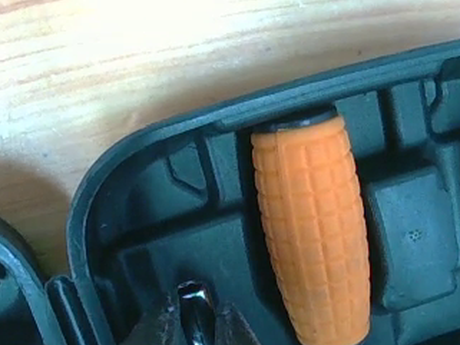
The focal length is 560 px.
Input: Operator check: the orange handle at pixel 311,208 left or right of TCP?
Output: I'd say right.
